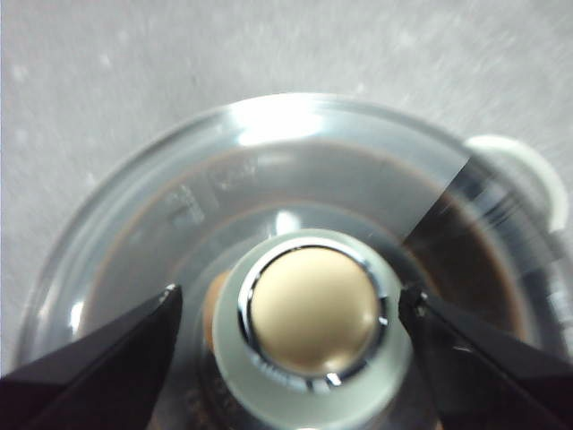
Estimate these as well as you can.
**Question:** The spot at (505, 96) and the spot at (89, 141): distance? (in cm) Roughly is fine.
**Answer:** ~39 centimetres

**Question:** the depth at the spot at (138, 227)? (in cm) Roughly is fine.
**Answer:** ~21 centimetres

**Question:** Looking at this photo, would you say the spot at (470, 255) is nearer to the camera than the knob at (314, 314)?
**Answer:** no

**Question:** Find the distance between the spot at (45, 84) and the camera. (in cm) Roughly is fine.
**Answer:** ~40 centimetres

**Question:** Where along the depth axis is the spot at (46, 192), counting from the camera? (in cm) Roughly is fine.
**Answer:** ~35 centimetres

**Question:** Distance of the spot at (89, 141) from the lens? (in cm) Roughly is fine.
**Answer:** ~37 centimetres

